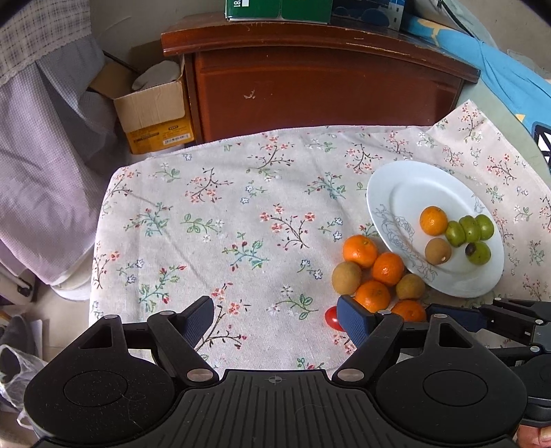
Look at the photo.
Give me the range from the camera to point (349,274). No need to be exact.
Around 20cm.
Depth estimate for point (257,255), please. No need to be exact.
Around 24cm.
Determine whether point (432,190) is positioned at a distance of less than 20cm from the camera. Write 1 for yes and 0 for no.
0
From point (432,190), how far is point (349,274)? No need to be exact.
Around 20cm.
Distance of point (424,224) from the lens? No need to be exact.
Around 25cm.
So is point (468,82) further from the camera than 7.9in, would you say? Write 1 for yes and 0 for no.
1
